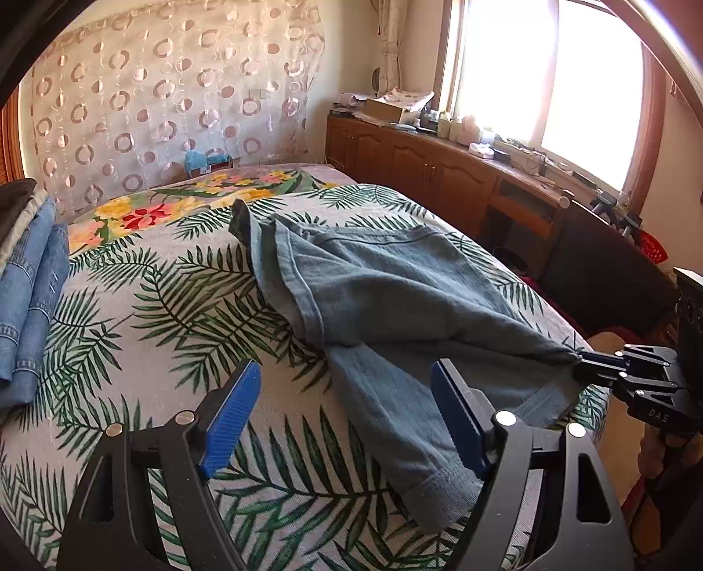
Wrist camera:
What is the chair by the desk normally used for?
It is normally used for sitting on.
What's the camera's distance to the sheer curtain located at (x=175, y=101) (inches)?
approx. 46.4 inches
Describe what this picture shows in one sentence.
A gripper is over a bed with a leaf-patterned cover, where a blue denim garment is spread out and a second gripper on the right is at its edge, with wooden cabinets and a bright window behind.
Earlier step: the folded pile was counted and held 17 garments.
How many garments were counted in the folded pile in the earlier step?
The folded pile held 17 garments.
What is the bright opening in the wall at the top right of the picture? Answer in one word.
Window
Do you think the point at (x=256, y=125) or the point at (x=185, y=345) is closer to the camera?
the point at (x=185, y=345)
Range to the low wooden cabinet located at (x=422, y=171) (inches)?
approx. 53.6 inches
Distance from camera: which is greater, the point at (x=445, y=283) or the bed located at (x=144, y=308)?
the point at (x=445, y=283)
